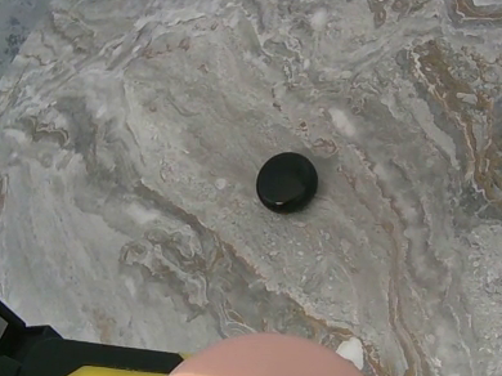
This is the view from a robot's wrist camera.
Question: How broad is the black disc near [287, 182]?
Answer: 4.8 cm

Question: distance camera the black disc near [287, 182]
Answer: 38.1 cm

